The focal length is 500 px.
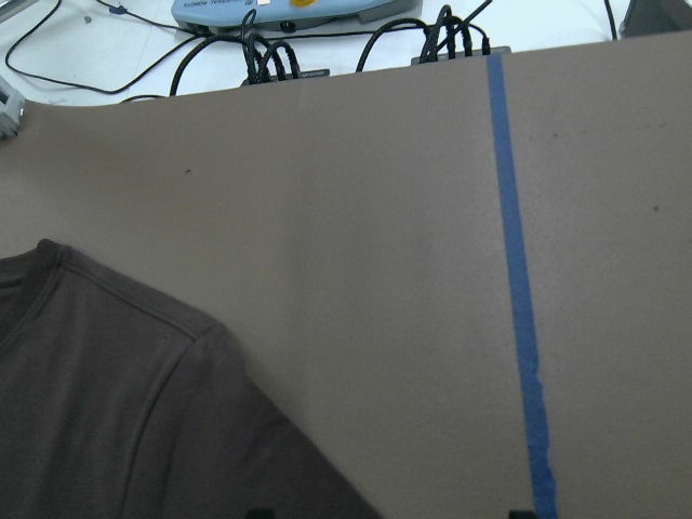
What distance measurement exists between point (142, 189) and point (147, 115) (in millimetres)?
75

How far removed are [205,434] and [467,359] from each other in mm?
142

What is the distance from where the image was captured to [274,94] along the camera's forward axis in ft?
1.241

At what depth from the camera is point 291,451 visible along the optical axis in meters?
0.250

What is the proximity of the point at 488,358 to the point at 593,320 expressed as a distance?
5.6 centimetres

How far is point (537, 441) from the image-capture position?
0.757ft

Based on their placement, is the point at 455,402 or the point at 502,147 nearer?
the point at 455,402

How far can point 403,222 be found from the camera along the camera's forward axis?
30.2 cm

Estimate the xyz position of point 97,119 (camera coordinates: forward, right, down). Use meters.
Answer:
(0.405, -0.202, -0.112)

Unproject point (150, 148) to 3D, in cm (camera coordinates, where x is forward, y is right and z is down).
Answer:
(37.7, -14.8, -8.2)

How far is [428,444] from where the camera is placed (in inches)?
9.43

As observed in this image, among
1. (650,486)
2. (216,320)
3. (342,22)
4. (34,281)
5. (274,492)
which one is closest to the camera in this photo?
(650,486)

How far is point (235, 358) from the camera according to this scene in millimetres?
280

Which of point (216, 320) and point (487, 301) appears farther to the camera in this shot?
point (216, 320)

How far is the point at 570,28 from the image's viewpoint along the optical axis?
484mm

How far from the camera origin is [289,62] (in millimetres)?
465

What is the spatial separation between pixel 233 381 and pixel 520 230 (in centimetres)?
18.1

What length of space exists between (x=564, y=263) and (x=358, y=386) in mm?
129

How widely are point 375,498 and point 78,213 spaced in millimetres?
282

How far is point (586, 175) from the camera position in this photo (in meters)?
0.292

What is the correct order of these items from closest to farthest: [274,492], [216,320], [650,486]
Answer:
1. [650,486]
2. [274,492]
3. [216,320]

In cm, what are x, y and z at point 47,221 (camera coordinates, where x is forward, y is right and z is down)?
(36.3, -21.8, -2.7)
